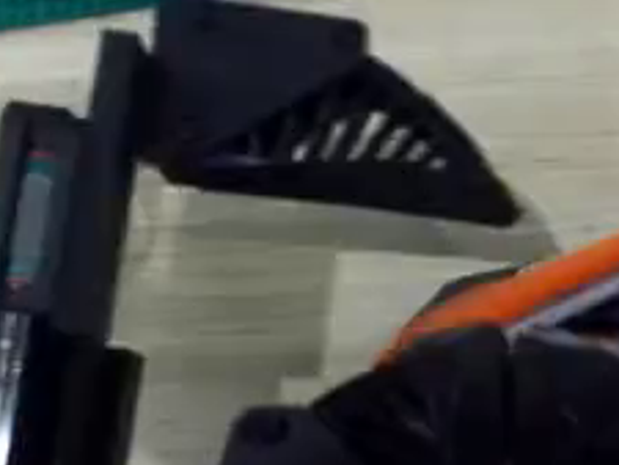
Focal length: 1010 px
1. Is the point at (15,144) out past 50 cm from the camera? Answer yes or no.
No
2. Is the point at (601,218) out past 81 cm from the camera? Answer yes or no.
No
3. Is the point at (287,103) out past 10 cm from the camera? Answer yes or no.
Yes
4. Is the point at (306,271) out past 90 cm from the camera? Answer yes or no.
No
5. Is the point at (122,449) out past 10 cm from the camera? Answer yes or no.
Yes
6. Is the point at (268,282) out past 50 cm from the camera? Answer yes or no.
No
